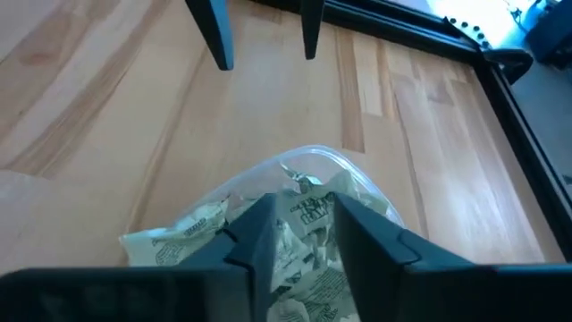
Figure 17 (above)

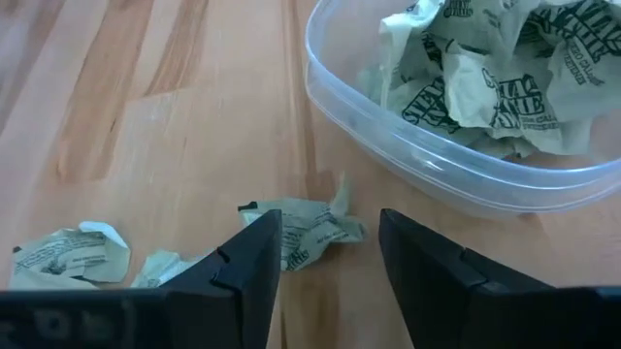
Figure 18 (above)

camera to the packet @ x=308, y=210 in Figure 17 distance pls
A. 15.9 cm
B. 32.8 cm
A
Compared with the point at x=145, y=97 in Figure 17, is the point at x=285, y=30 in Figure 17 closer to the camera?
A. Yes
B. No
B
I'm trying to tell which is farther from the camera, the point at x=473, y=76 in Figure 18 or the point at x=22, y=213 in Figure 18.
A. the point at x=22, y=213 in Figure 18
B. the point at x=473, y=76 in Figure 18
A
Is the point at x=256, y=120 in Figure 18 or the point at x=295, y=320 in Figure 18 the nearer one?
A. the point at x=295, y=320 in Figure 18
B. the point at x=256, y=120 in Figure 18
A
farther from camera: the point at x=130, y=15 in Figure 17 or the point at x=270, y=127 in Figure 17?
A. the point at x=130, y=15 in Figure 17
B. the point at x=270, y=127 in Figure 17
A
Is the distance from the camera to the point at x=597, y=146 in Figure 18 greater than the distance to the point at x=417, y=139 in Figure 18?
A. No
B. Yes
B
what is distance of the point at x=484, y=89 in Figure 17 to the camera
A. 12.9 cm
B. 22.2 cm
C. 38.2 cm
C
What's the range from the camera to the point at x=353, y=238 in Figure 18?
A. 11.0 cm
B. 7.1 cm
A
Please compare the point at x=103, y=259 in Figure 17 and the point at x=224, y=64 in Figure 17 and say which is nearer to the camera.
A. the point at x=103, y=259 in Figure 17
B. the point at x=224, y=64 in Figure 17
B
